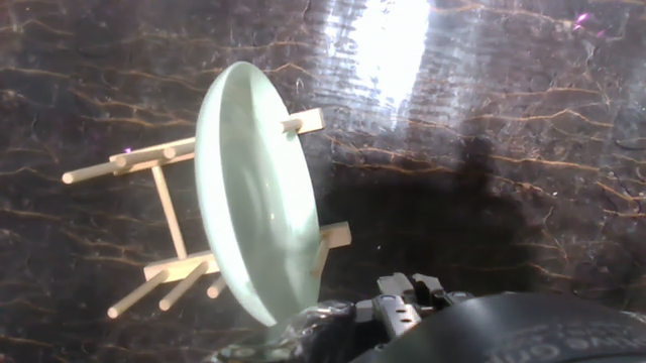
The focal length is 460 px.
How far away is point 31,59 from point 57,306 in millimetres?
262

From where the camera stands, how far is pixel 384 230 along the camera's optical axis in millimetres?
452

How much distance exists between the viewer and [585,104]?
0.41m

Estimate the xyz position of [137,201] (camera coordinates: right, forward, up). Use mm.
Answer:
(-197, 471, -17)

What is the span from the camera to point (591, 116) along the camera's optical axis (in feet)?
1.36

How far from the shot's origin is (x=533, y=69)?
413 mm

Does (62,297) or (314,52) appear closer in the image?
(314,52)

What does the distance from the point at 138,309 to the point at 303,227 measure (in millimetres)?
224

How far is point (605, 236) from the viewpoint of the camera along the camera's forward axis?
17.06 inches

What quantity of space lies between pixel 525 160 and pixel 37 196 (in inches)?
19.39

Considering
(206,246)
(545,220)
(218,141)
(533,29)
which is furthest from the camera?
(206,246)

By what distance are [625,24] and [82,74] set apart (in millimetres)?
506

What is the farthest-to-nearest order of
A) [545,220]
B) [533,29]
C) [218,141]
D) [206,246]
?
[206,246]
[545,220]
[533,29]
[218,141]

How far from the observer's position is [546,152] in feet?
1.39

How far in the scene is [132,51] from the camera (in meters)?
0.44

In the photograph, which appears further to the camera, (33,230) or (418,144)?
(33,230)

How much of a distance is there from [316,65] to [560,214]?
0.27 m

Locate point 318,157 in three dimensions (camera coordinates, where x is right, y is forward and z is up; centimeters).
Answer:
(-1.1, 44.6, 2.6)

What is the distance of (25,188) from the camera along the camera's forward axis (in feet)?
1.58

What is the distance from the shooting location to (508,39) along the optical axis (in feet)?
1.35

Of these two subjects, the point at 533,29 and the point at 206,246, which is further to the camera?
the point at 206,246

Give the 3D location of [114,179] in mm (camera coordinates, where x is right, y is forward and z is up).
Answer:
(-220, 470, 5)

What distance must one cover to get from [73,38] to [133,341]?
32.0 cm
